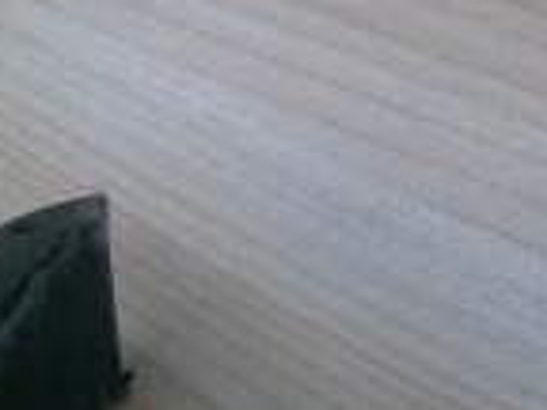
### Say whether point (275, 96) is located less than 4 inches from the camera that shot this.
nope

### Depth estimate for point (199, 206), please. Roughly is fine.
5 inches or so.

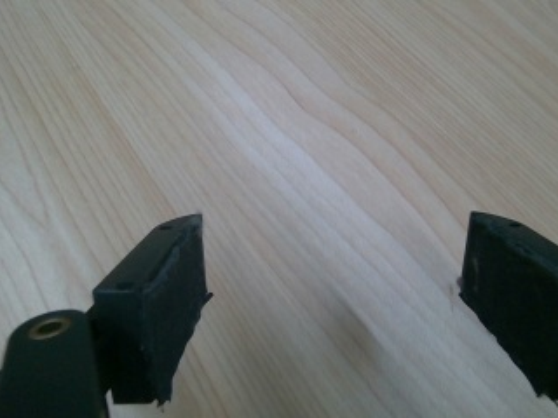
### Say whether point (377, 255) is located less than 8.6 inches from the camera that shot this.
yep

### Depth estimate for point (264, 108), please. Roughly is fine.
7 inches or so.

